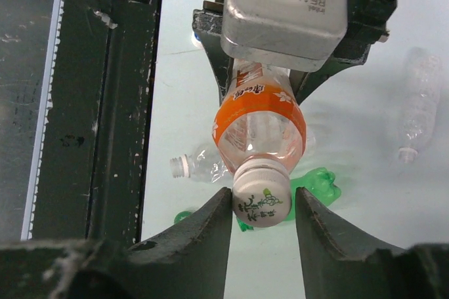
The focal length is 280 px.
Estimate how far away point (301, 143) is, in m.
0.181
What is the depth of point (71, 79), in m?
0.375
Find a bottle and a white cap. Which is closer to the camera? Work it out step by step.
Bottle: pixel (258, 132), depth ≈ 17.0 cm
White cap: pixel (260, 180), depth ≈ 13.7 cm
Comparison: 13.7 < 17.0
Answer: white cap
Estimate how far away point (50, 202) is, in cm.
35.2
